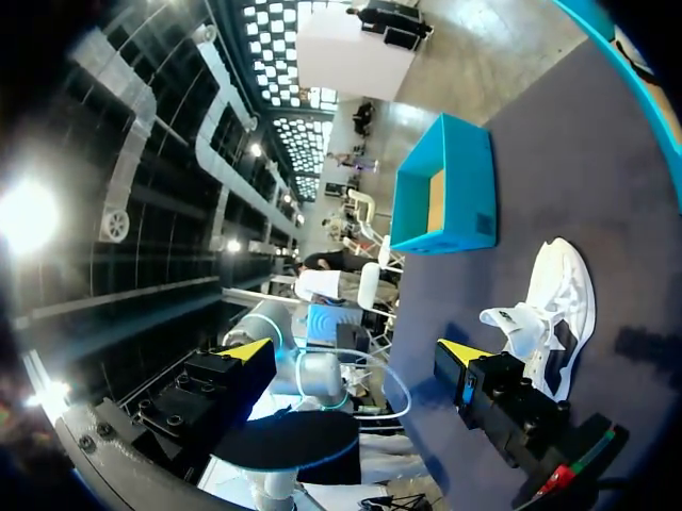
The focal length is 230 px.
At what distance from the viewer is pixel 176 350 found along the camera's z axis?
396.3cm

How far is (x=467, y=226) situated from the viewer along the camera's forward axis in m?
0.399

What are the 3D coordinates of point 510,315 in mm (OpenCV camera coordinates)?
(167, 58, 195)

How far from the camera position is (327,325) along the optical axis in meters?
3.136

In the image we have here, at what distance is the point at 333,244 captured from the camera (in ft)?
22.388

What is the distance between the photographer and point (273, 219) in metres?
7.280

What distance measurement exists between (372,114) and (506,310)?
755.5cm

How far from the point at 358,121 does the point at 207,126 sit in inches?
173.78

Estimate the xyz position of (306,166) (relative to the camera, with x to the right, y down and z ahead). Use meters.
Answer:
(-1.692, -3.249, 7.032)

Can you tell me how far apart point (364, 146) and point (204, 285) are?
21.069 ft

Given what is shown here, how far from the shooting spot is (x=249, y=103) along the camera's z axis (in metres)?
4.929

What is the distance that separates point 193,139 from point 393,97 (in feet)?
16.570

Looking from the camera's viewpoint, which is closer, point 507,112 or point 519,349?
point 519,349

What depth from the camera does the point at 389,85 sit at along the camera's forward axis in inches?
166.82

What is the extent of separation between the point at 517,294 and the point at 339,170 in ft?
22.927

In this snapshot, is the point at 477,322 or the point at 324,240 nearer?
the point at 477,322

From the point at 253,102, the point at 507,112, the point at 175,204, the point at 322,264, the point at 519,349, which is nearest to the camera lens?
the point at 519,349

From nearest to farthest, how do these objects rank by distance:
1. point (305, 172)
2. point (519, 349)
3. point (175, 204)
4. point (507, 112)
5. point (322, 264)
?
point (519, 349) < point (507, 112) < point (322, 264) < point (175, 204) < point (305, 172)

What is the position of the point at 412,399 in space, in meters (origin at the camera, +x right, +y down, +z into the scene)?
(0.197, 0.477, 0.653)

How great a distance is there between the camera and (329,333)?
3.140 metres

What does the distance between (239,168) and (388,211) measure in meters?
4.980

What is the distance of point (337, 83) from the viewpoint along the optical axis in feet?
14.504

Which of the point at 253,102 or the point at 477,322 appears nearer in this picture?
the point at 477,322
